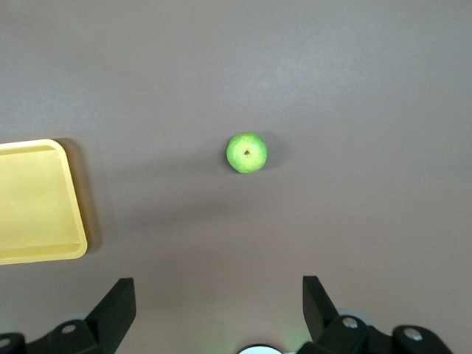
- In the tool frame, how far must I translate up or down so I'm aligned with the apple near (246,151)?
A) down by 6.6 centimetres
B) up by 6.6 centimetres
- B
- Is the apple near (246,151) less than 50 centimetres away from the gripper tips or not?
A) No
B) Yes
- B
